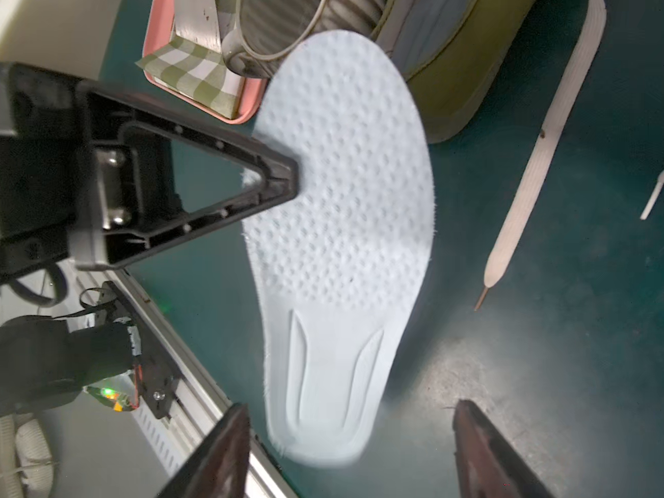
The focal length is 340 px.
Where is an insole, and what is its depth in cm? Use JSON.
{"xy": [340, 246], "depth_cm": 15.7}
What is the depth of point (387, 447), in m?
0.269
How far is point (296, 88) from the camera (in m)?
0.138
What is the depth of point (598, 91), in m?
0.203
